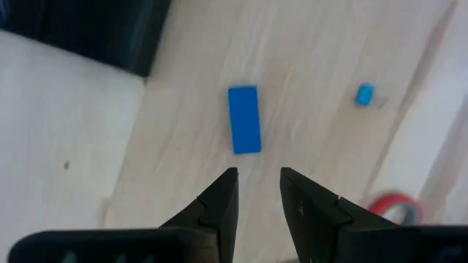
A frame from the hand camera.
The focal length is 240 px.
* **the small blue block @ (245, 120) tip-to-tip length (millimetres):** 48
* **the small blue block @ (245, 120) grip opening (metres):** 0.02
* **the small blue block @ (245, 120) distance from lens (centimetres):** 17
